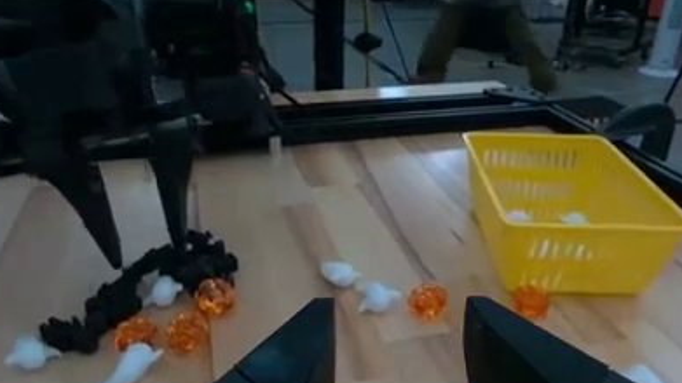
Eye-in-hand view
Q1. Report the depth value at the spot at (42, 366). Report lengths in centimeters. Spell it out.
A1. twenty-nine centimetres

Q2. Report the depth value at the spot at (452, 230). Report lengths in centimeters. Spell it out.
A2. forty-three centimetres

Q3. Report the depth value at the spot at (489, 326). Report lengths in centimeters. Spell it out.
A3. nine centimetres

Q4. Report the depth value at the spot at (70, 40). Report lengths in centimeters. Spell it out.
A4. twenty-nine centimetres

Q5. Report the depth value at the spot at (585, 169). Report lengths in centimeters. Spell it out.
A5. forty-five centimetres

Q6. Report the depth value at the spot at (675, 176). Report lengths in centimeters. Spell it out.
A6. forty-eight centimetres

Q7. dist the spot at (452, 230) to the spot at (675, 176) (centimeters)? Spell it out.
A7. twenty-one centimetres

